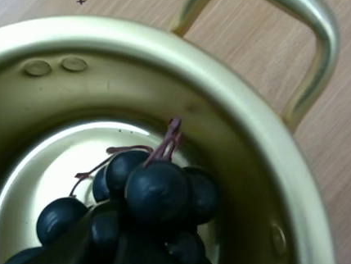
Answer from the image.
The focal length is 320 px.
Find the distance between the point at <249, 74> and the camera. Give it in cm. 18.0 cm
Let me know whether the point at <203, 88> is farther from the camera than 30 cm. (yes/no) no
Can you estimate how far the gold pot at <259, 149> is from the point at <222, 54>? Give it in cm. 9.5 cm
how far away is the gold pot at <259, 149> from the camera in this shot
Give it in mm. 101 mm
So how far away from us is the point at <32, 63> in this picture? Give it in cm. 11.0 cm
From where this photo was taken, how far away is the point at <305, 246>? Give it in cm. 9.3 cm
